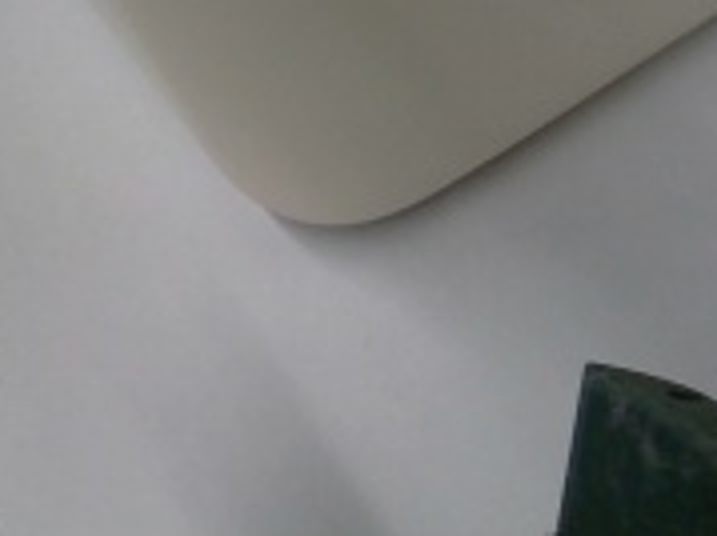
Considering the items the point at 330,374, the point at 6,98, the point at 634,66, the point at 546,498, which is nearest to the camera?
the point at 546,498

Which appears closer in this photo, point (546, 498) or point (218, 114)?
point (546, 498)

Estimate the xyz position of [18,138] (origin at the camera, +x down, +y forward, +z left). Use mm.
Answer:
(-38, 241, 98)

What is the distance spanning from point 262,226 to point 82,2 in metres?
0.110

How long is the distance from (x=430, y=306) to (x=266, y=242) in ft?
0.140

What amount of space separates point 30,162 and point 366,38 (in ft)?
0.318

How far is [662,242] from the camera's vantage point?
0.187 metres

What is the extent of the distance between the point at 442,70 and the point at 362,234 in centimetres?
4.7

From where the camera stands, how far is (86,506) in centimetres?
18.0

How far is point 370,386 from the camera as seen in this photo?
18.3 cm

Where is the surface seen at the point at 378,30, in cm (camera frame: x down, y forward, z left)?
(-6.0, 23.2, -0.4)

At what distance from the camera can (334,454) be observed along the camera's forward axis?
0.177 meters

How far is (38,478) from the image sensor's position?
0.609 ft

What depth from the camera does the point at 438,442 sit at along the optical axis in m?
0.175

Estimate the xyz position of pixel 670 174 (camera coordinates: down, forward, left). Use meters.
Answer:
(-0.018, 0.195, -0.062)

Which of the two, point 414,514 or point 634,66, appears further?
point 634,66

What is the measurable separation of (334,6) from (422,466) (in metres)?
0.129

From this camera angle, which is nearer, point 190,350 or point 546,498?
point 546,498

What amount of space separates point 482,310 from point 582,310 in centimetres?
1.9

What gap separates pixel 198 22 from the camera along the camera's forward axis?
0.249 m

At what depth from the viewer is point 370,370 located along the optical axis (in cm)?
18.5

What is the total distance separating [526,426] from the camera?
6.82 inches

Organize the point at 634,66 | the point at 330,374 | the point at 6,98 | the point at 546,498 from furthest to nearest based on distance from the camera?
the point at 6,98
the point at 634,66
the point at 330,374
the point at 546,498
